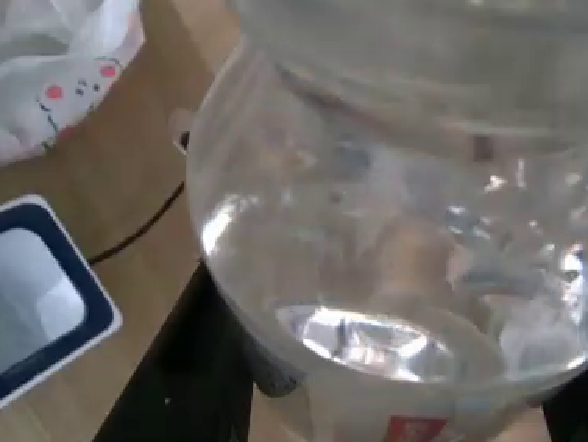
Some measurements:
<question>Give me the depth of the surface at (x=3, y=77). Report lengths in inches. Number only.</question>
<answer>14.3</answer>
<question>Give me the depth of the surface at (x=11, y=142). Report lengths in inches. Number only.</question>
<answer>13.2</answer>
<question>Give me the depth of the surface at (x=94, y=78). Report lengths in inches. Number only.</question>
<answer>15.1</answer>
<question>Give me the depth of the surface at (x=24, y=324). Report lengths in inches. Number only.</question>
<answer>11.1</answer>
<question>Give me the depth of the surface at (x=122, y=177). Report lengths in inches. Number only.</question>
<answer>17.4</answer>
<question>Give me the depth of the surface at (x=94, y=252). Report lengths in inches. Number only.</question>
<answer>15.5</answer>
